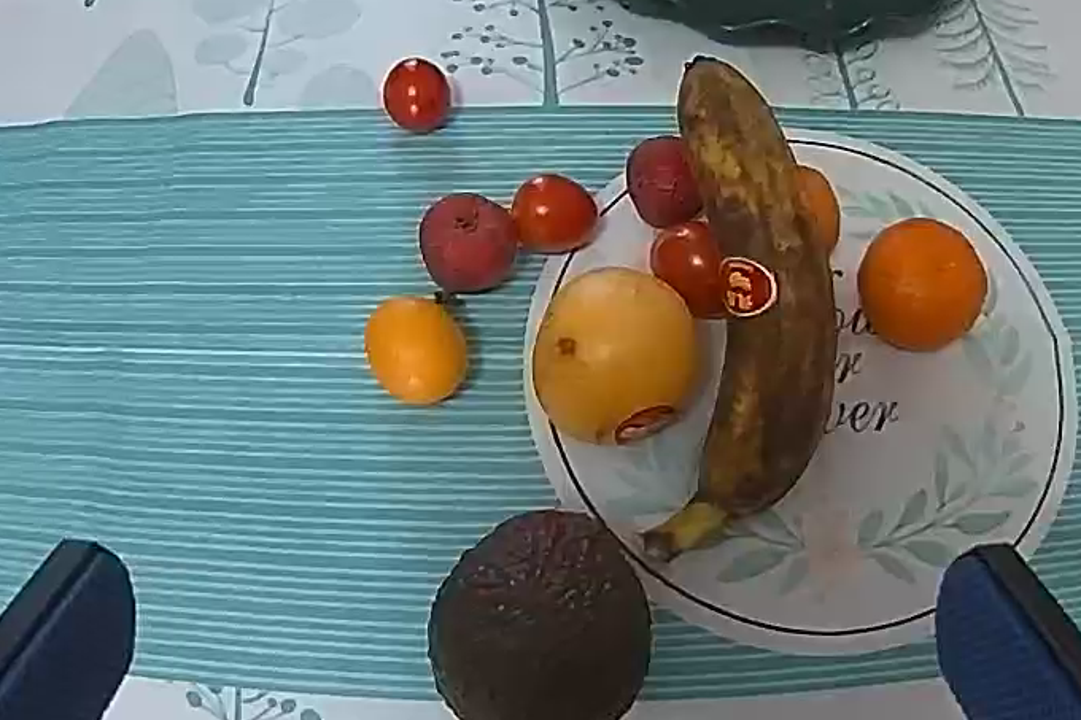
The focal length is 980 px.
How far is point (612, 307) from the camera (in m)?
0.291
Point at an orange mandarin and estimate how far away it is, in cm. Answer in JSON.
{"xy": [921, 283], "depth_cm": 31.1}
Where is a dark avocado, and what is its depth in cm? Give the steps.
Location: (538, 627)
Edge pixels: (428, 630), (654, 630)
Size in pixels = 654 - 428 = 226 px
True size ~ 5.9 cm
Depth = focal length * true size / size in pixels = 980 * 5.9 / 226 = 25.6 cm
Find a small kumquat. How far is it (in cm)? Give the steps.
Location: (417, 347)
Edge pixels: (417, 298), (417, 406)
Size in pixels = 406 - 298 = 108 px
True size ~ 3.5 cm
Depth = focal length * true size / size in pixels = 980 * 3.5 / 108 = 31.8 cm
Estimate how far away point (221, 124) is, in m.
0.394
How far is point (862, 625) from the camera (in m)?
0.283
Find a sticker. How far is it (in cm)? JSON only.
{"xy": [647, 425], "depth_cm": 29.7}
